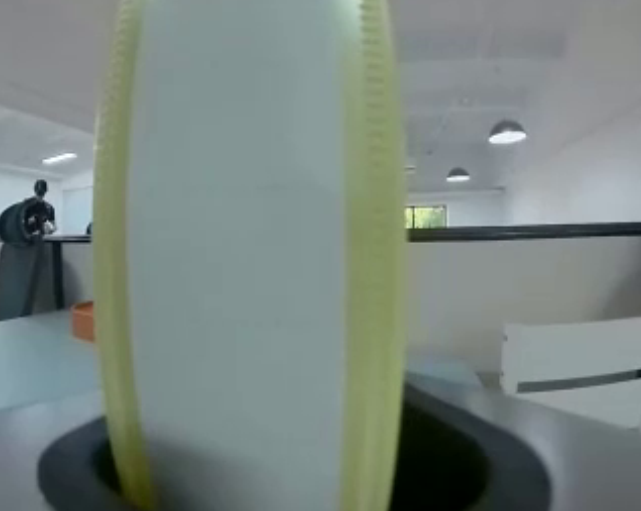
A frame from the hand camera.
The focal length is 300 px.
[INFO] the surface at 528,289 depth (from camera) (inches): 24.5
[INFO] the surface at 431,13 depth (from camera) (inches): 112.0
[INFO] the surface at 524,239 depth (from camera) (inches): 24.3
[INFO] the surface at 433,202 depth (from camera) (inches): 227.9
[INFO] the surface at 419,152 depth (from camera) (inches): 225.1
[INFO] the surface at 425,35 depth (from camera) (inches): 126.9
